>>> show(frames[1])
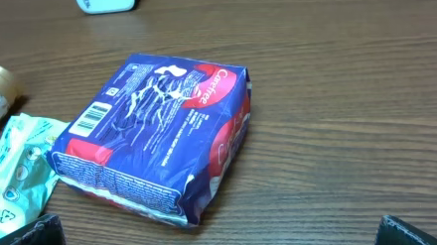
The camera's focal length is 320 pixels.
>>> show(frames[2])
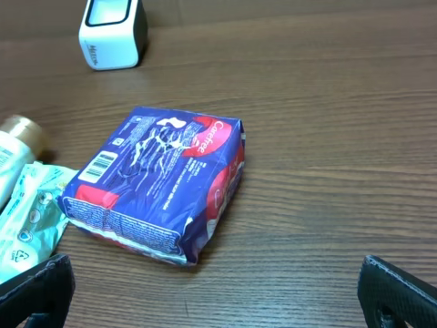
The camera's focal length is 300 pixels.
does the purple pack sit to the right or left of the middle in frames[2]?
left
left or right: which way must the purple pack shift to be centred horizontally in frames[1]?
right
